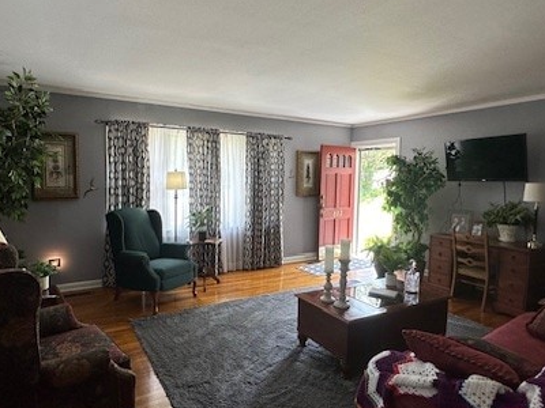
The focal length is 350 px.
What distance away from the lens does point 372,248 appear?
10.7 ft

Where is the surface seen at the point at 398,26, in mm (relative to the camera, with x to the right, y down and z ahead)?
(770, -1108, 2205)

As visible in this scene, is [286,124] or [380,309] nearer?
[380,309]

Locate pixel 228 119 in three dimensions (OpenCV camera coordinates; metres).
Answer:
(-0.66, -1.24, 4.97)

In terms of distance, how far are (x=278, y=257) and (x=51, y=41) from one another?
4085 mm

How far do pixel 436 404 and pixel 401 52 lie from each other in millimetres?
2335

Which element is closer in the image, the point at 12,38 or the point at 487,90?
the point at 12,38

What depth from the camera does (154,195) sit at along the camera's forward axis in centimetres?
450

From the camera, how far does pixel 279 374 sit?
2530 mm

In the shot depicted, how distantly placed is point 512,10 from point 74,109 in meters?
4.12

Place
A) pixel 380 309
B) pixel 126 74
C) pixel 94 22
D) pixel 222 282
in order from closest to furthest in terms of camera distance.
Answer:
pixel 94 22, pixel 380 309, pixel 126 74, pixel 222 282

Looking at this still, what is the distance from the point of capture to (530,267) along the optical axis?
3687mm

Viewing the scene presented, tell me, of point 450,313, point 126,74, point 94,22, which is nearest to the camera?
point 94,22

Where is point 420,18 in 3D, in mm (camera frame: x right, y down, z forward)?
(855, -1094, 2092)

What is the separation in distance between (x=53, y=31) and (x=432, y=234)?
4.58 m

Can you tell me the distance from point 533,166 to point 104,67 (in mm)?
4596

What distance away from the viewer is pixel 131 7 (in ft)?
6.33

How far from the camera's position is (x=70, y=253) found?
4006 millimetres

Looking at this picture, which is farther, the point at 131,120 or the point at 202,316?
the point at 131,120

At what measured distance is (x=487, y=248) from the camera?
395 cm

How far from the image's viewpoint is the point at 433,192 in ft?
15.7

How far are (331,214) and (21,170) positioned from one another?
4433 mm

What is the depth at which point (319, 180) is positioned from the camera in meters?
5.89
